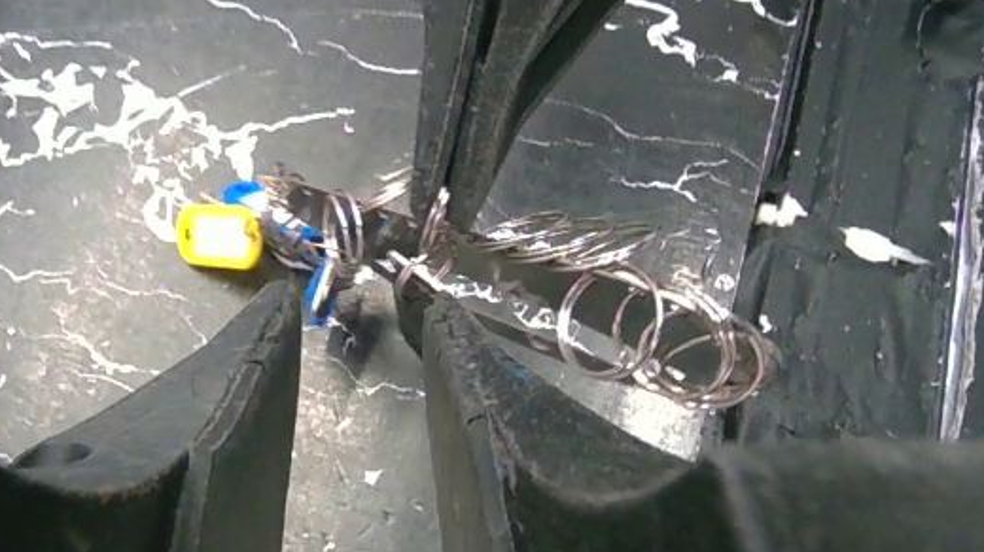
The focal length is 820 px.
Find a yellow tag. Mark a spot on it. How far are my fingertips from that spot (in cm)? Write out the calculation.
Where the fingertips would meet: pixel (358, 301), depth ≈ 14.9 cm
Yellow tag: pixel (216, 229), depth ≈ 29.2 cm
Ahead = object depth - fingertip depth = 29.2 - 14.9 = 14.3 cm
Right of the fingertips ≈ -5.3 cm
Down from the fingertips ≈ -0.9 cm
Total distance = √(ahead² + right² + down²) = √(14.3² + (-5.3)² + (-0.9)²) = 15.3 cm
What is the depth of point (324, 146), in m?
0.32
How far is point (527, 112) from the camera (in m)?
0.18
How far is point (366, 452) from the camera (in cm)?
27.2
